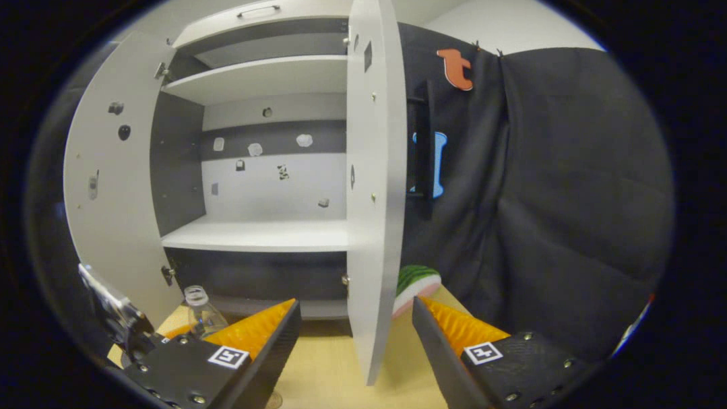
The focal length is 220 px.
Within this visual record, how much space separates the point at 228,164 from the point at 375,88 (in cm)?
62.2

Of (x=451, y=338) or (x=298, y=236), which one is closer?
(x=451, y=338)

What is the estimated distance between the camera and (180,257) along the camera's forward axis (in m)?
0.427

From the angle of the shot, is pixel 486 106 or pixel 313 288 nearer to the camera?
pixel 313 288

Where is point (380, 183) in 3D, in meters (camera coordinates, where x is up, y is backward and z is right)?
(0.018, -0.167, 0.013)

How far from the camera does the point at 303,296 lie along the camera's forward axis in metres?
0.552

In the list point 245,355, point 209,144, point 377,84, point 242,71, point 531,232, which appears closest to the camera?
point 245,355

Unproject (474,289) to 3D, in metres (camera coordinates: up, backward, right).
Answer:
(-0.549, -1.043, 0.655)

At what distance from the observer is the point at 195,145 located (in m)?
0.522

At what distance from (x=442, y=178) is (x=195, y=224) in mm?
889

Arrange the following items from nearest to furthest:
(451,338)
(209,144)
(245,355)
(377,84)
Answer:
1. (245,355)
2. (451,338)
3. (377,84)
4. (209,144)

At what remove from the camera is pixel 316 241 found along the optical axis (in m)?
0.425

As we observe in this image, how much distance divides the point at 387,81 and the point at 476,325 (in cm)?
18.7

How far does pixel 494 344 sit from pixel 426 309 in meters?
0.061

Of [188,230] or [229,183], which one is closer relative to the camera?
[188,230]

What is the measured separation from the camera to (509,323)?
79.4cm

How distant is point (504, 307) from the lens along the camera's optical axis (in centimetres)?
85.4

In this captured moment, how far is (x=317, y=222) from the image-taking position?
0.566 m

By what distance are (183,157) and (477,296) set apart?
60.53 inches

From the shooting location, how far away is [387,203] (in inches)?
6.03

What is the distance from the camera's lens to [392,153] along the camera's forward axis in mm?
144

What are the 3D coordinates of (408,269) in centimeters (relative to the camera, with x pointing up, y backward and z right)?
(-23.4, -65.3, 14.7)

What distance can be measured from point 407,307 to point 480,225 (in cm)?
56.1
